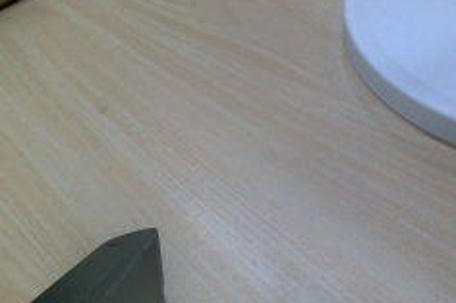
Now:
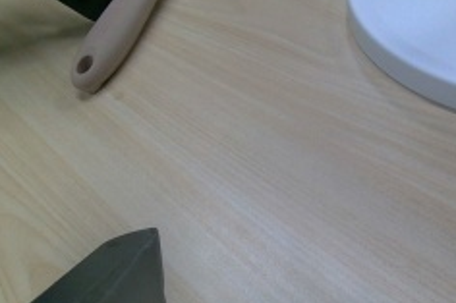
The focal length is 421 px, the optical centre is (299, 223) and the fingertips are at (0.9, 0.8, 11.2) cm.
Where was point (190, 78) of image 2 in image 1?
[177, 93]
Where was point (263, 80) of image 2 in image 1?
[254, 100]
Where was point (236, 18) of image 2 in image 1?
[228, 30]
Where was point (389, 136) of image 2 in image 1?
[382, 168]
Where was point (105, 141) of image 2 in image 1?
[86, 159]
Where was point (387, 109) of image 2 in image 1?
[381, 139]
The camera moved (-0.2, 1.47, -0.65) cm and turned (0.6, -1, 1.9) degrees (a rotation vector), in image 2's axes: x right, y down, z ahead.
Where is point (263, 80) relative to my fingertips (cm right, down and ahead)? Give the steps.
Match in image 1: (254, 100)
Lens distortion: small
Without the rotation = (254, 100) rotated by (-0.6, 1, -1.9) degrees = (258, 106)
Disparity in y = 106 - 80 = 26 px
Pixels from centre = 106 - 223 = -117 px
Depth = (focal length * move down - pixels from centre * move ahead) / disparity = (421 * 1.47 - (-117) * (-0.65)) / 26 = (618.87 - 76.05) / 26 = 542.82 / 26 = 20.9 cm
Right of the camera = (x - centre x) * depth / focal length = (263 - 299) * 20.9 / 421 = -1.8 cm
Down from the camera = (y - centre y) * depth / focal length = (80 - 223) * 20.9 / 421 = -7.1 cm
From the fingertips = (right, down, depth) - fingertips = (-1.8, -7.1, 20.9) - (0.9, 0.8, 11.2) = (-2.7, -7.9, 9.7) cm
Between the fingers? no
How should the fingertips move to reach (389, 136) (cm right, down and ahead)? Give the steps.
Match in image 1: (382, 168)
Lens distortion: small
Without the rotation = (382, 168) rotated by (-0.6, 1, -1.9) degrees = (388, 169)
Disparity in y = 169 - 136 = 33 px
Pixels from centre = 169 - 223 = -54 px
Depth = (focal length * move down - pixels from centre * move ahead) / disparity = (421 * 1.47 - (-54) * (-0.65)) / 33 = (618.87 - 35.1) / 33 = 583.77 / 33 = 17.7 cm
Right of the camera = (x - centre x) * depth / focal length = (389 - 299) * 17.7 / 421 = 3.8 cm
Down from the camera = (y - centre y) * depth / focal length = (136 - 223) * 17.7 / 421 = -3.7 cm
From the fingertips = (right, down, depth) - fingertips = (3.8, -3.7, 17.7) - (0.9, 0.8, 11.2) = (2.9, -4.5, 6.5) cm
Between the fingers? no
